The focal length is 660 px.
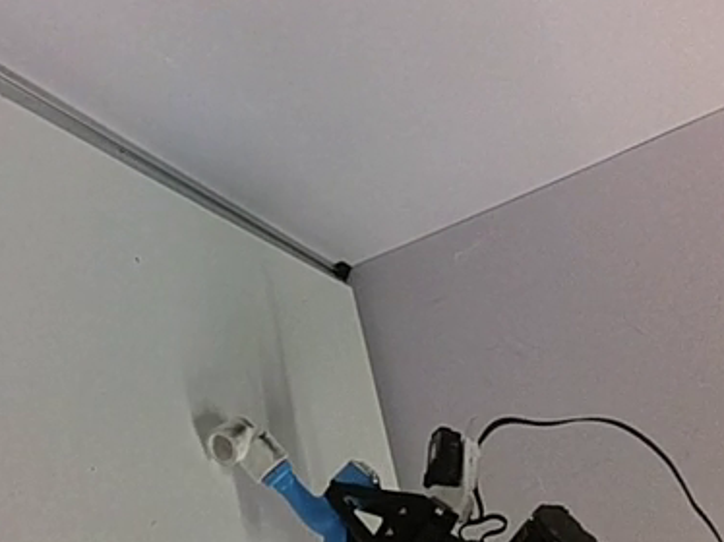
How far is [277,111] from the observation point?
0.657m

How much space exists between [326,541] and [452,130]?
481mm

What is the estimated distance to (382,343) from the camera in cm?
97.3

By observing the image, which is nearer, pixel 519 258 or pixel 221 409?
pixel 221 409

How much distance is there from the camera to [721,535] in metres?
0.705

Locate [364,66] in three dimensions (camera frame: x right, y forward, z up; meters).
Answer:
(0.005, 0.628, 0.201)

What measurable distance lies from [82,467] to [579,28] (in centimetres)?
61.9

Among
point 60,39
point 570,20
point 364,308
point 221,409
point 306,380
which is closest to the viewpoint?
point 60,39

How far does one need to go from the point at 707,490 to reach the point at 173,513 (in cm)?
64.5

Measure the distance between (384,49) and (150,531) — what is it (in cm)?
47.4

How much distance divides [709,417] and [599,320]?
0.657 feet

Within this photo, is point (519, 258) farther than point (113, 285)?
Yes

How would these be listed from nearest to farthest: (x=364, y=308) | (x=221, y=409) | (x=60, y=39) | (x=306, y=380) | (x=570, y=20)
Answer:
(x=60, y=39)
(x=221, y=409)
(x=570, y=20)
(x=306, y=380)
(x=364, y=308)

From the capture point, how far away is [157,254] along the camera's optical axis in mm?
585

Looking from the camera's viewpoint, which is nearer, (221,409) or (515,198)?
(221,409)

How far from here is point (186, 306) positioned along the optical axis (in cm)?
59.7

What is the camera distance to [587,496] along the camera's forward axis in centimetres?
79.5

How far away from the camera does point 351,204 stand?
2.824ft

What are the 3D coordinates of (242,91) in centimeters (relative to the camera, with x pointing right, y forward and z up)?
(-11.5, 61.8, 17.4)

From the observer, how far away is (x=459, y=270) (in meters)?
0.958

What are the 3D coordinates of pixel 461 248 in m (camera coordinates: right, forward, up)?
(0.147, 0.966, 0.033)

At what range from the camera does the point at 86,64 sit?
0.523m

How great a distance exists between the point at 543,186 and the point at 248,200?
16.90 inches
